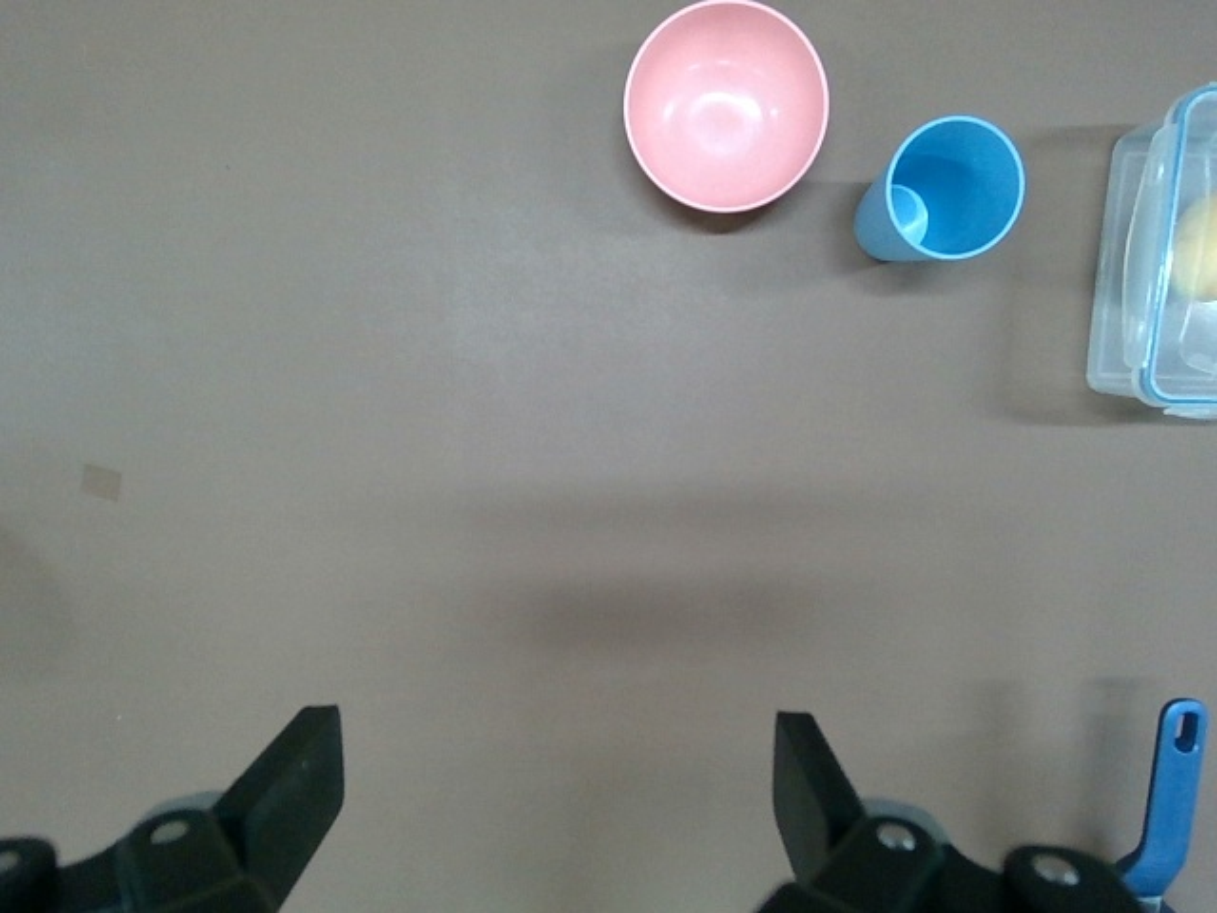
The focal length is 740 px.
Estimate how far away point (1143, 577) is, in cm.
56.4
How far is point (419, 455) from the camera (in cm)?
56.0
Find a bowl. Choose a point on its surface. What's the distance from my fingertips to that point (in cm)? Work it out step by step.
Where the fingertips would meet: at (564, 727), depth ≈ 16.4 cm
Bowl: at (729, 84), depth ≈ 50.6 cm
Ahead = object depth - fingertip depth = 50.6 - 16.4 = 34.2 cm
Right of the fingertips ≈ 9.1 cm
Down from the fingertips ≈ -31.9 cm
Distance = √(ahead² + right² + down²) = √(34.2² + 9.1² + (-31.9)²) = 47.6 cm
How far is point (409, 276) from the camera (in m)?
0.544
